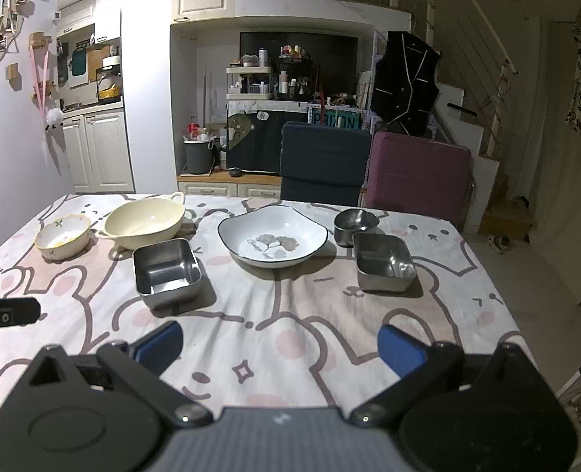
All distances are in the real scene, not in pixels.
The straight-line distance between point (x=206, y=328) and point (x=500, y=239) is 267.6 cm.
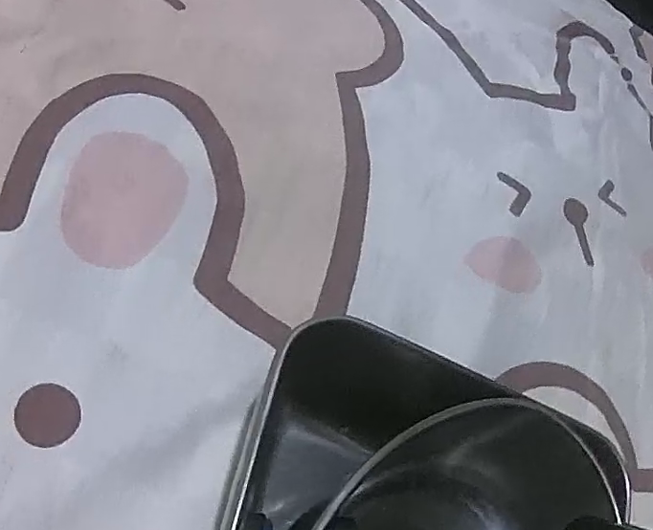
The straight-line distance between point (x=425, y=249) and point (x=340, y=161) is 5.4 cm.
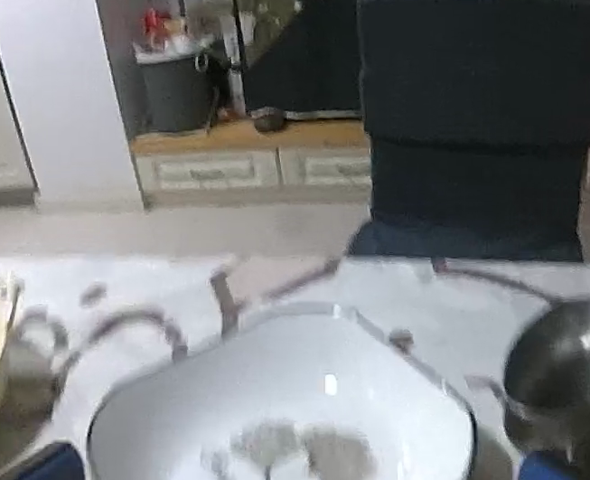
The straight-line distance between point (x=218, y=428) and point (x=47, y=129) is 213.6 cm.
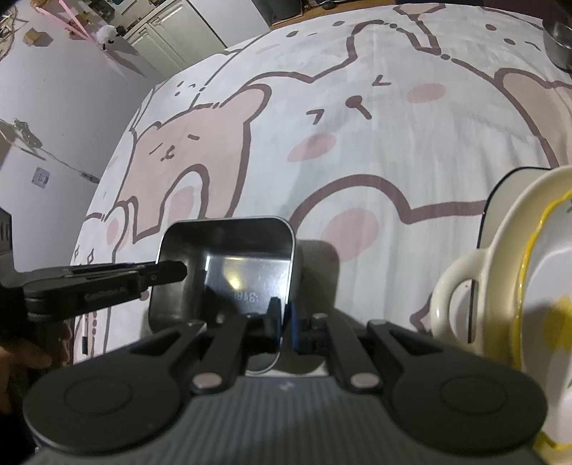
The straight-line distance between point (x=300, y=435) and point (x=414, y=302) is 15.6 cm.
